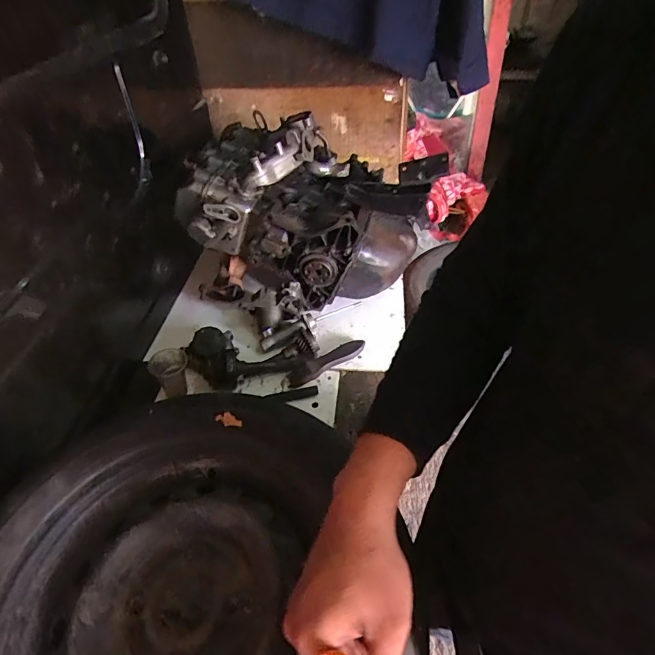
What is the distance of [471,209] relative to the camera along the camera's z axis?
207.9 cm

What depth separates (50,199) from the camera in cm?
88.9

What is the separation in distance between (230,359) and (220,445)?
282 mm

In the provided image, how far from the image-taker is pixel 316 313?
98.7 centimetres

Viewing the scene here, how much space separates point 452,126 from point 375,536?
2.518 m

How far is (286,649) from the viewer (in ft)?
1.467

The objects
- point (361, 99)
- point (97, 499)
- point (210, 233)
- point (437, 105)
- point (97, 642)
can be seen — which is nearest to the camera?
point (97, 642)

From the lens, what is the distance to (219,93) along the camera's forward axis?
107.2 cm

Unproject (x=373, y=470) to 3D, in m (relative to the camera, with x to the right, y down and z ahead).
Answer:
(0.034, 0.107, 0.319)

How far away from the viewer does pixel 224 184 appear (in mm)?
843

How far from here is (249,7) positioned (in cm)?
92.8

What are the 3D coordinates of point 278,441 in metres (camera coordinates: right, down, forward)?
(-0.064, 0.150, 0.561)

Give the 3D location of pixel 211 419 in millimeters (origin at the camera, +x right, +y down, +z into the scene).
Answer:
(-163, 129, 596)

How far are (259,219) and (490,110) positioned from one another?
181.1cm

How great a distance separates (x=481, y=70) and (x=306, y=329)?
2.434ft

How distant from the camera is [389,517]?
305 millimetres

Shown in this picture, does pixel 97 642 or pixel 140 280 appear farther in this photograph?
pixel 140 280

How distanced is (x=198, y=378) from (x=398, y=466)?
25.36 inches

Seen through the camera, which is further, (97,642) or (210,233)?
(210,233)

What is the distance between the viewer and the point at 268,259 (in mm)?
899

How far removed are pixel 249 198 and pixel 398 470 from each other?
67.7 centimetres

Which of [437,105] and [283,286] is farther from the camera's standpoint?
[437,105]

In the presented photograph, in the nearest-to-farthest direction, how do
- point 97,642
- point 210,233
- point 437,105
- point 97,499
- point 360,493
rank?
point 360,493, point 97,642, point 97,499, point 210,233, point 437,105
